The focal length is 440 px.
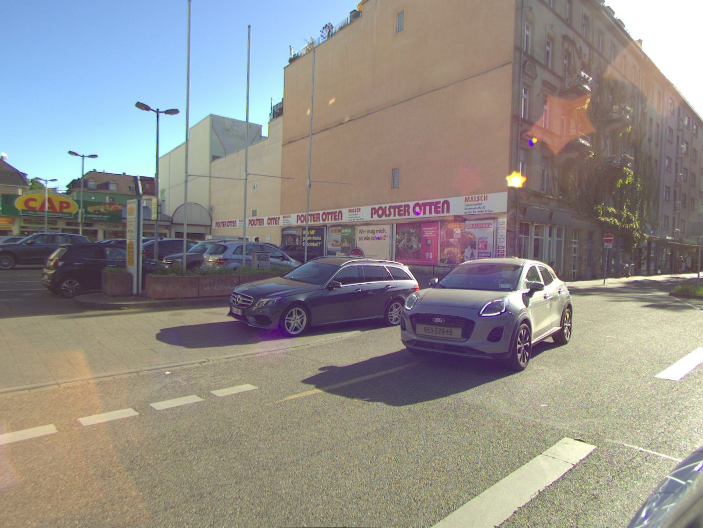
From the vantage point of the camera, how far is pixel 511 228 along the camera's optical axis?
74.5 feet

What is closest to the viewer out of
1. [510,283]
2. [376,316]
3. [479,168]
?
[510,283]

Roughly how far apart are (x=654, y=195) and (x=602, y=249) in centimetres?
1390

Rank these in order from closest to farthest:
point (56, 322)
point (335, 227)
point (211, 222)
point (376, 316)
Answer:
point (56, 322)
point (376, 316)
point (335, 227)
point (211, 222)

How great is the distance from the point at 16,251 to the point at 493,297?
820 inches

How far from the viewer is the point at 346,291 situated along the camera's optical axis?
9293mm

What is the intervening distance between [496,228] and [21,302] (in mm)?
20391

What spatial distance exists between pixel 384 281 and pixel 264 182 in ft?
124

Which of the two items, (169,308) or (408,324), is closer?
(408,324)

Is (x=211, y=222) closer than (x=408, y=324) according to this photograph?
No

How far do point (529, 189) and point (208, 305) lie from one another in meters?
19.2

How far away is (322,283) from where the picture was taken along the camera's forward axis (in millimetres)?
8978

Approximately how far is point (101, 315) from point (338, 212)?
86.2 feet

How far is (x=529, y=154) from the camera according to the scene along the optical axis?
79.4 ft

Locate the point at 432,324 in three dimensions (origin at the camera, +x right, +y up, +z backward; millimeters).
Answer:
(1149, -827, -6304)

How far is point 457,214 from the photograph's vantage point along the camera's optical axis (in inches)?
847

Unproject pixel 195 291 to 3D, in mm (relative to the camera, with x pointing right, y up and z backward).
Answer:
(-4183, -717, -11471)

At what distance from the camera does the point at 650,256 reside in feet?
135

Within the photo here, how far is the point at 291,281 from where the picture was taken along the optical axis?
29.2 feet

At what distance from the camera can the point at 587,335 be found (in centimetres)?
899

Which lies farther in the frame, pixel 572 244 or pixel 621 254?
pixel 621 254

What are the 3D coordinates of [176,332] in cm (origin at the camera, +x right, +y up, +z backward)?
(-326, -123, -801)

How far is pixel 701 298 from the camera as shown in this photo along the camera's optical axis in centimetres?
1736
